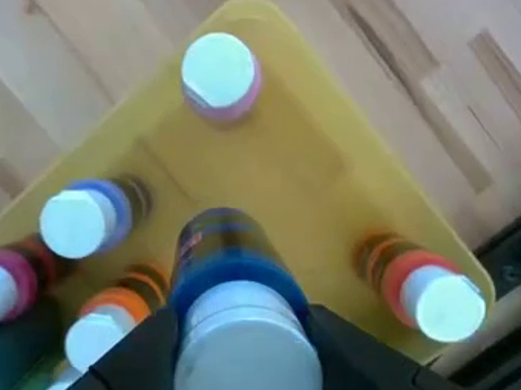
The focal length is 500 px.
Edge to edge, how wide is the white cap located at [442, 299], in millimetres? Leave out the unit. 32
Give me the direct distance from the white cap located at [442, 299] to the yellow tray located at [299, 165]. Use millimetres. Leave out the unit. 120
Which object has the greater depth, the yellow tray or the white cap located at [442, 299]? yellow tray
